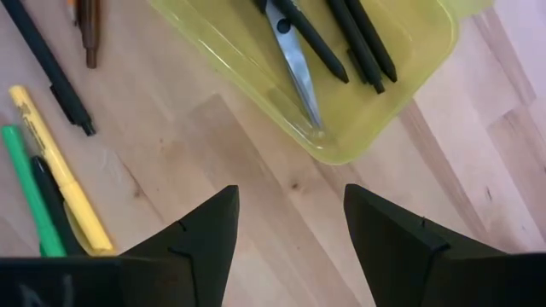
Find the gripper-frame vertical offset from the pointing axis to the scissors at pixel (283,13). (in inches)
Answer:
up 3.2
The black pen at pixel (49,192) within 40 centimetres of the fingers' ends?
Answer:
yes
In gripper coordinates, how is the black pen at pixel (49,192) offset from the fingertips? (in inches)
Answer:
left 6.7; down 1.6; forward 3.1
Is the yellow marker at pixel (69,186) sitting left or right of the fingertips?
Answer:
left
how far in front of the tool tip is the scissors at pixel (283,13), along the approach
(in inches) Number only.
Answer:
5.0
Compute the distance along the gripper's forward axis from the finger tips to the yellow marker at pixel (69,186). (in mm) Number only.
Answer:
82
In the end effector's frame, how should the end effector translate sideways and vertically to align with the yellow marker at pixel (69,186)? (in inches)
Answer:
left 6.2; down 1.4
